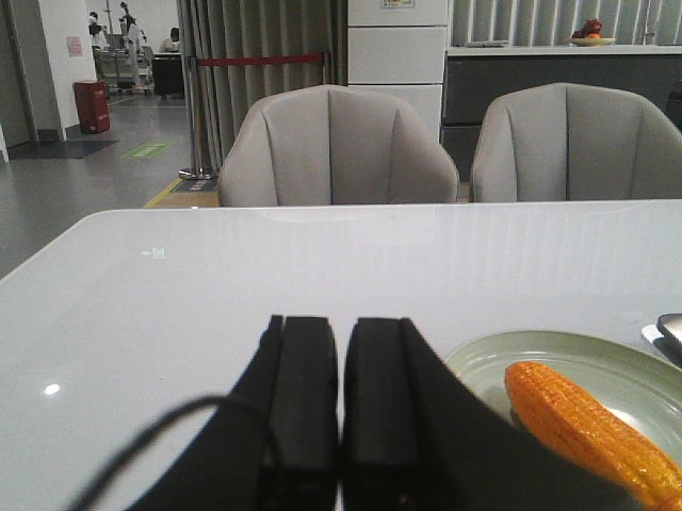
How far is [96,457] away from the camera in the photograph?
0.358 metres

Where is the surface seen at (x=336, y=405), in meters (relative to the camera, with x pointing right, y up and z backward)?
(-0.001, -0.028, -0.085)

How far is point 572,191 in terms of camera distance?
117.9cm

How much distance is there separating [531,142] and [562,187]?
12.9 cm

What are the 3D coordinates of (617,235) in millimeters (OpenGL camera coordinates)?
(383, -6, -732)

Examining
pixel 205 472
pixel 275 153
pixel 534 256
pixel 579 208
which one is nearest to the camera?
pixel 205 472

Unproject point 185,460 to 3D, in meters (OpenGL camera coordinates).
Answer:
(-0.020, -0.030, -0.068)

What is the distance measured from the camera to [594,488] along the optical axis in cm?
6.1

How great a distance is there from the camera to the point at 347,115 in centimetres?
114.2

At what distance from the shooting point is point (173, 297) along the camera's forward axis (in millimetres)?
575

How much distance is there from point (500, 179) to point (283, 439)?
1099 millimetres

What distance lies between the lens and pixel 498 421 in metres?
0.076

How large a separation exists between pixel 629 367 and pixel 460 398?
40.0 cm

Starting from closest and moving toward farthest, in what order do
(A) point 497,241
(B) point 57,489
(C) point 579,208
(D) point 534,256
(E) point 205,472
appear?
(E) point 205,472 → (B) point 57,489 → (D) point 534,256 → (A) point 497,241 → (C) point 579,208

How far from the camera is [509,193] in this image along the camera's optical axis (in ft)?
3.724

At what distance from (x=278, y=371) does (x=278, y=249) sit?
61.5 centimetres

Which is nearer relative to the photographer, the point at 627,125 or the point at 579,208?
the point at 579,208

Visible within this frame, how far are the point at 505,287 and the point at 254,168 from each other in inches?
24.49

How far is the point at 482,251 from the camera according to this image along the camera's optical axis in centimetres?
68.6

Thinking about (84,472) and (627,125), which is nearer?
(84,472)

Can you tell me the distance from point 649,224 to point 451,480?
33.04 inches

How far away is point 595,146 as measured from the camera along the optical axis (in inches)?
45.49

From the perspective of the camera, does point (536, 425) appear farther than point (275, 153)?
No
